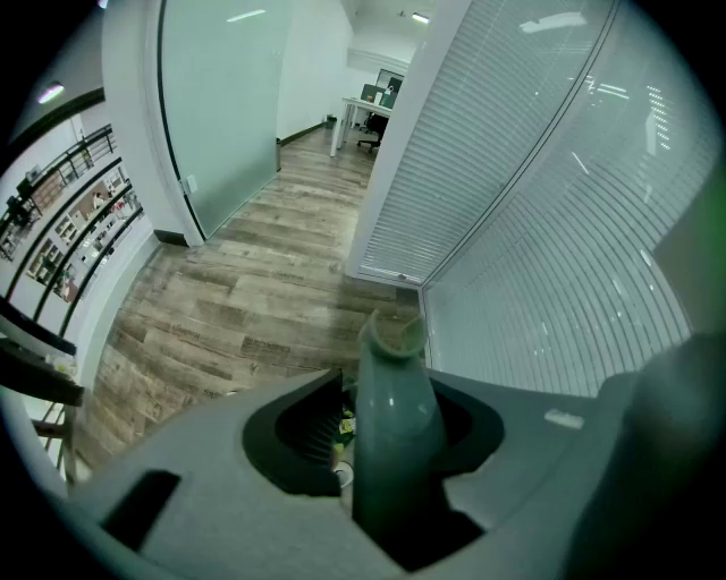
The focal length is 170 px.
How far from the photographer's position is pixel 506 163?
0.438 meters

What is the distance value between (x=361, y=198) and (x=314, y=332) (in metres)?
1.319

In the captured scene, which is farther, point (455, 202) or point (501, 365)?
point (455, 202)

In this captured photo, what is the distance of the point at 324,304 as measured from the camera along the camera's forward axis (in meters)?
0.857

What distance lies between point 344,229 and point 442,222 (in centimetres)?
73.7

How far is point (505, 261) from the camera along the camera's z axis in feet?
1.750

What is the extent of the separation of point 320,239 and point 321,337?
0.645 m

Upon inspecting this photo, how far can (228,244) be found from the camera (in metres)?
0.871

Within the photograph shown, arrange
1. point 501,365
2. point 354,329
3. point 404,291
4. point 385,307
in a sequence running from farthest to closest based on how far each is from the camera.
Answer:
point 404,291, point 385,307, point 354,329, point 501,365

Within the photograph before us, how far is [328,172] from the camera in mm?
1697

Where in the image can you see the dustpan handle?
[391, 420]

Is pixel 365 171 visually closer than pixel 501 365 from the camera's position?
No

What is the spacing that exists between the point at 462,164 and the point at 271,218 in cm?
118.2

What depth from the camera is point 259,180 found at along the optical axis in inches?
45.70

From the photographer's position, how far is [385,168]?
508 mm

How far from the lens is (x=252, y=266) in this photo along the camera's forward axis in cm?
84.4

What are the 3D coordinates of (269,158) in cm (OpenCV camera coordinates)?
(-85.2, -110.1, 115.2)

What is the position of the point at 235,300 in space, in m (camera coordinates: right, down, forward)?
(-0.653, 0.074, 0.718)
